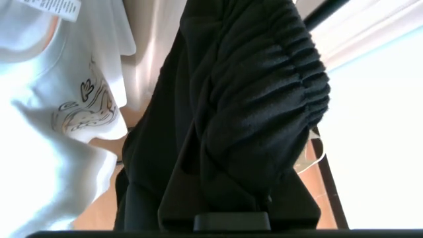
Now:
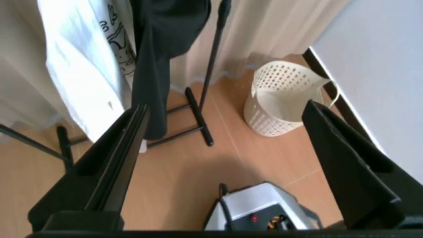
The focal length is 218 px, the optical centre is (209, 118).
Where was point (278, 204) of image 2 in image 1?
out of view
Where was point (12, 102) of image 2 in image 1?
out of view
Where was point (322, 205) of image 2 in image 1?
out of view
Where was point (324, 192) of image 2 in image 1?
out of view
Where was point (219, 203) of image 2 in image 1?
out of view
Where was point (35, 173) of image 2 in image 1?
out of view
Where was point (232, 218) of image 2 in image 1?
out of view
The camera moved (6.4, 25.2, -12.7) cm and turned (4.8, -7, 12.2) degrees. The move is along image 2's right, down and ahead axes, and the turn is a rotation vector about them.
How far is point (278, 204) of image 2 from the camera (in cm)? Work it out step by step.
In image 1: out of view, so can't triangulate
Depth: about 94.2 cm
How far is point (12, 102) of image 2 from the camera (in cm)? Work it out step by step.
In image 1: out of view, so can't triangulate
Depth: about 94.0 cm
